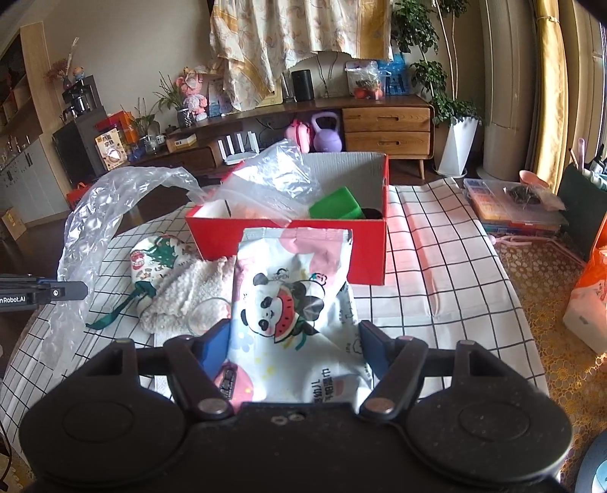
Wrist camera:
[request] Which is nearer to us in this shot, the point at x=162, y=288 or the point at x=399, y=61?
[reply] The point at x=162, y=288.
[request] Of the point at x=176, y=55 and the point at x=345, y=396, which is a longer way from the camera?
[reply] The point at x=176, y=55.
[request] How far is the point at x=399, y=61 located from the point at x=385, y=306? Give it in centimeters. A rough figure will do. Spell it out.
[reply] One hundred sixty-eight centimetres.
